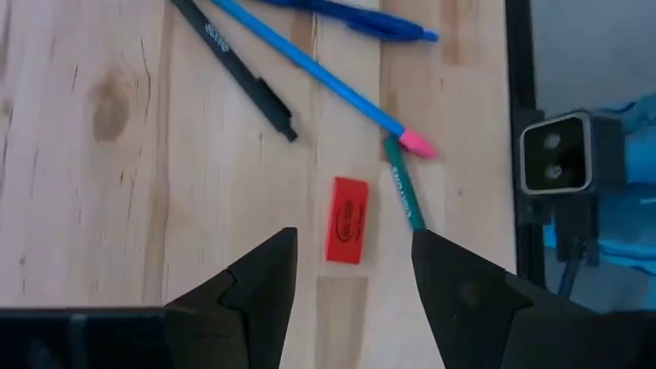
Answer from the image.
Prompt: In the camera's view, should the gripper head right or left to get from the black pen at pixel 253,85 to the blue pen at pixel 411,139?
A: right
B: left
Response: A

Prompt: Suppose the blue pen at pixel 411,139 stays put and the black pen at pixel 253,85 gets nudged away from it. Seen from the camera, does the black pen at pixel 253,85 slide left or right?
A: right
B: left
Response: B

